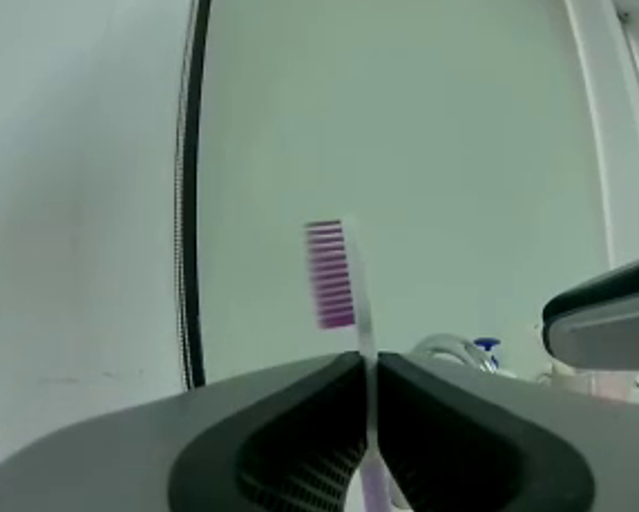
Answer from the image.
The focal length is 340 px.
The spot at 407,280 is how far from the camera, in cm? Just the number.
70.6
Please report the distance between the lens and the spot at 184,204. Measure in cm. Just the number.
52.7
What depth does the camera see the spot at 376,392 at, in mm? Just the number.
111
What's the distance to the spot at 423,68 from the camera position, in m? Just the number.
0.731
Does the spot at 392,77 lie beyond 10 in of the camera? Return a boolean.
True
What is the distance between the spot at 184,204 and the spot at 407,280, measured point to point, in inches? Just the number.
18.1
